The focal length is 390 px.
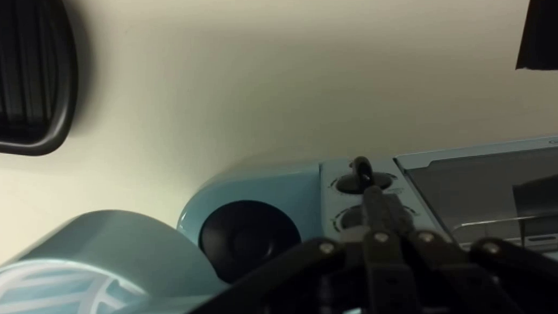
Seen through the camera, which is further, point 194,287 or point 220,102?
point 220,102

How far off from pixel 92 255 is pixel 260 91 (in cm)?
19.3

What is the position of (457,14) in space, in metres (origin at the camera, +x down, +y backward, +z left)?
(-0.111, -0.303, -0.139)

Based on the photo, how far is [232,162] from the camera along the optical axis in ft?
1.176

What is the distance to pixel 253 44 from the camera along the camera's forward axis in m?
0.326

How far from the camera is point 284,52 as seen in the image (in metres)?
0.325

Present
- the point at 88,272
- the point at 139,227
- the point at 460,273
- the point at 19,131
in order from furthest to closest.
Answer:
the point at 19,131
the point at 139,227
the point at 88,272
the point at 460,273

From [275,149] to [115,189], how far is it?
6.14 inches

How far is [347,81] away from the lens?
1.073 ft

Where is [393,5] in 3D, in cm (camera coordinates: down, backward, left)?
(-11.8, -30.6, -8.9)

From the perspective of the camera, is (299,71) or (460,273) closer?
(460,273)

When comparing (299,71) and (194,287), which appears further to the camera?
(299,71)

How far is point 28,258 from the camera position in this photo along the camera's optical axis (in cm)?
18.6

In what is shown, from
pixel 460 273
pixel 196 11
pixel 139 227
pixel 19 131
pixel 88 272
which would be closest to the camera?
pixel 460 273

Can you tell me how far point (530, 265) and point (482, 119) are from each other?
0.248 metres

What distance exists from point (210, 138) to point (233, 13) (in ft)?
0.349

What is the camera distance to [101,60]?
342 mm

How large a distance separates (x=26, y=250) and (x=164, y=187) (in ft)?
0.583

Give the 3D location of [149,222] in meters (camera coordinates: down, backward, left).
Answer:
(0.038, -0.232, 0.074)

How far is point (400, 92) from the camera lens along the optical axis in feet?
1.066

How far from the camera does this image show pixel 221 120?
0.348m

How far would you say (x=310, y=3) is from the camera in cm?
31.2

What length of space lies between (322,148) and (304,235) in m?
0.081
